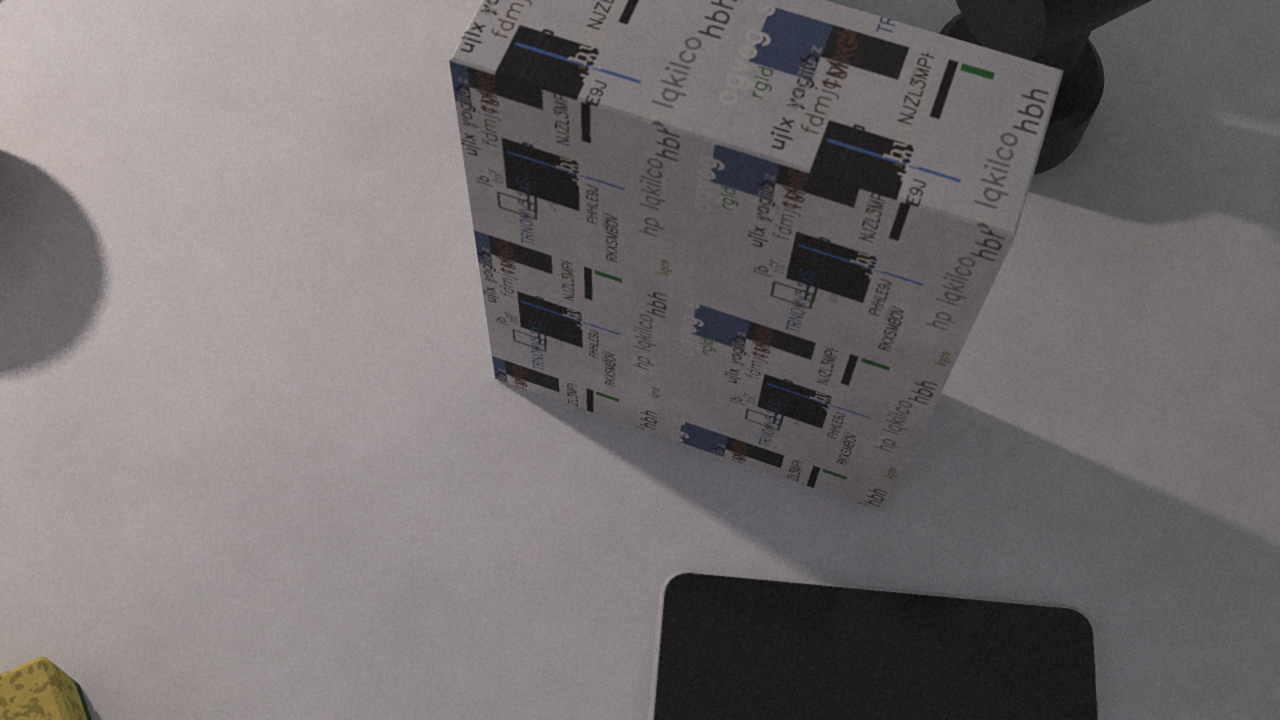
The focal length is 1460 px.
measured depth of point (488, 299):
52 centimeters
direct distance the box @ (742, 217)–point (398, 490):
20 centimeters
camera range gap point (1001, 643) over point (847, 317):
8 centimeters
